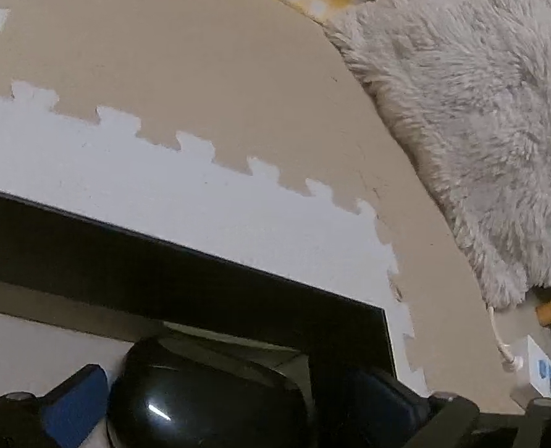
foreground pick, the spot at (189,68) vs the glossy black oval case @ (209,423)	The glossy black oval case @ (209,423).
the black open box @ (110,247) camera range	120 millimetres.
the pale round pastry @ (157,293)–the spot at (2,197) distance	Pale round pastry not visible.
the fluffy grey cushion @ (530,99) z distance from camera	364 millimetres.
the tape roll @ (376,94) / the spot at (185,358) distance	Tape roll not visible.
the spot at (478,277) observed depth	415 millimetres.
